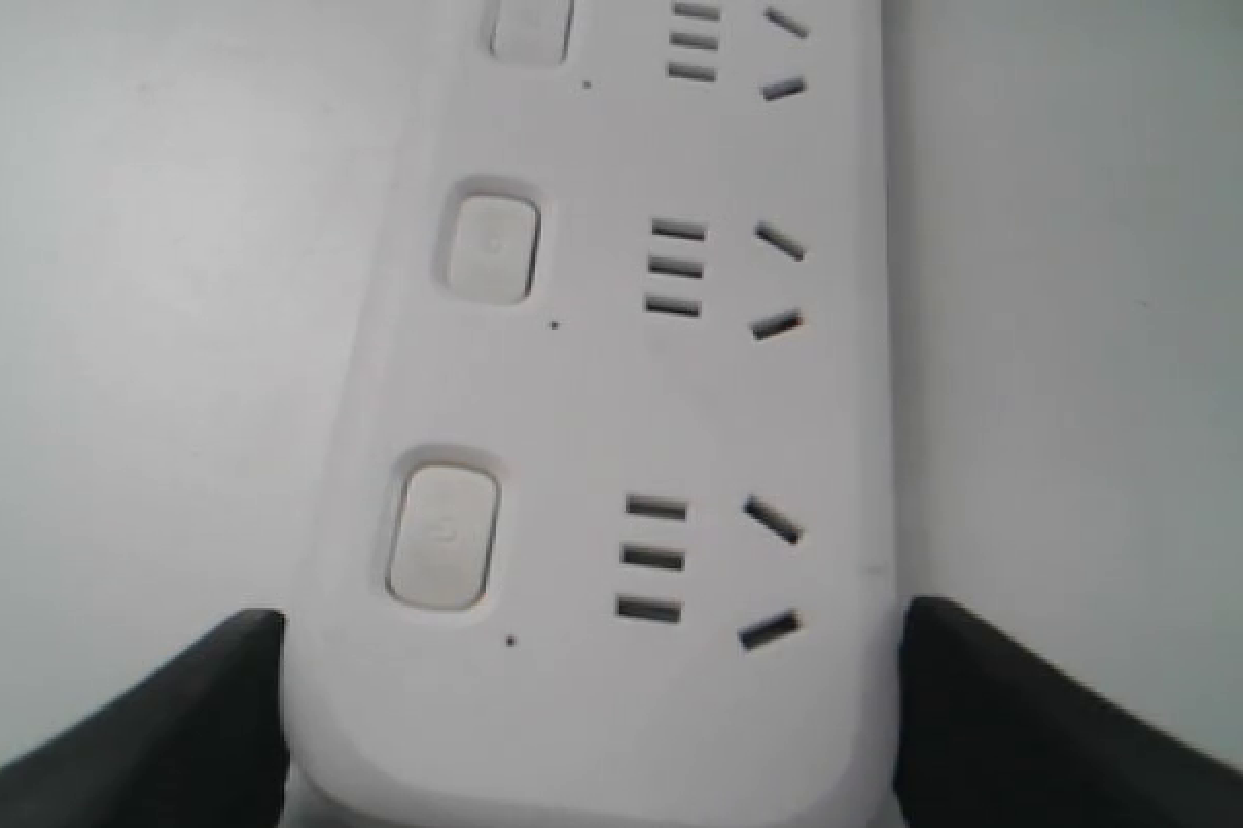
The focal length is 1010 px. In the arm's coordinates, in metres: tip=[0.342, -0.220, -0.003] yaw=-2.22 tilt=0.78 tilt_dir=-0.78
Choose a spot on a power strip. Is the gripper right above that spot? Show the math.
Power strip: pixel (593, 627)
Going straight down, the gripper lands at: (596, 718)
Offset right in the picture ≈ -0.002 m
Offset up in the picture ≈ 0.009 m
Picture right, in the arm's axes = (cos(yaw), sin(yaw)) = (cos(-2.22), sin(-2.22)) = (-0.605, -0.797)
Picture up, in the arm's axes = (-sin(yaw), cos(yaw)) = (0.797, -0.605)
Move = offset right × picture right + offset up × picture up = -0.002 × (-0.605, -0.797) + 0.009 × (0.797, -0.605) = (0.008, -0.004) m
Target = tip + move = (0.342, -0.220) + (0.008, -0.004) = (0.350, -0.224) m
Distance to move = √(0.008² + (-0.004)²) = 0.009 m
Lined up (within 0.02 m)? 0.009 < 0.02, so yes
